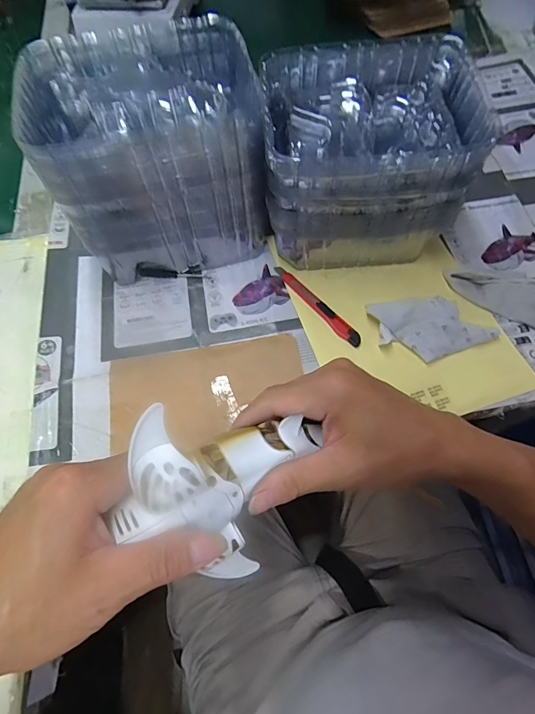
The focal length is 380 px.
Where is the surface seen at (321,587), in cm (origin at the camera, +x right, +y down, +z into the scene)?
(6.1, 26.4, 43.7)

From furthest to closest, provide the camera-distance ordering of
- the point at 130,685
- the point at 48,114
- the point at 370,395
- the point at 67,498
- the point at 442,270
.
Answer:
the point at 130,685, the point at 442,270, the point at 48,114, the point at 370,395, the point at 67,498

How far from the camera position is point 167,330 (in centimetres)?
44.4

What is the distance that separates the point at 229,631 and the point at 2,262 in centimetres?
52.0

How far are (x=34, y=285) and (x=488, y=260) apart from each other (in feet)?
1.833

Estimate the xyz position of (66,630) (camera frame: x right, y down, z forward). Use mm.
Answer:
(-94, 128, 179)

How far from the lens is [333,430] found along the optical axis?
247mm

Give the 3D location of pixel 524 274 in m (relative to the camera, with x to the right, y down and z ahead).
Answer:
(0.311, -0.099, 0.462)

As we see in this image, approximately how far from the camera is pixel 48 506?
7.58 inches

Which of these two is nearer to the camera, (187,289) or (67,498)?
(67,498)

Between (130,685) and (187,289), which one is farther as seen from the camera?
(130,685)

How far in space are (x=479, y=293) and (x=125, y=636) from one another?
0.734 metres

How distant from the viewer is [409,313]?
41.7cm

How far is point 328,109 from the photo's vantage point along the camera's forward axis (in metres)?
0.370

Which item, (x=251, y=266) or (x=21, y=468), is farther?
(x=251, y=266)

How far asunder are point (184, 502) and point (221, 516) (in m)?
0.029

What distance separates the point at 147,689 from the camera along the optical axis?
28.47 inches

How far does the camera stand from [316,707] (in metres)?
0.287

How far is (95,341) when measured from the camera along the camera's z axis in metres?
0.439

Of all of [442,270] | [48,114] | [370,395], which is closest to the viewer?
[370,395]

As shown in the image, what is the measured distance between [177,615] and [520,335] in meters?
0.538

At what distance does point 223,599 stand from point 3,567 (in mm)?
332

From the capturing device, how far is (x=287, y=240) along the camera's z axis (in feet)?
1.400
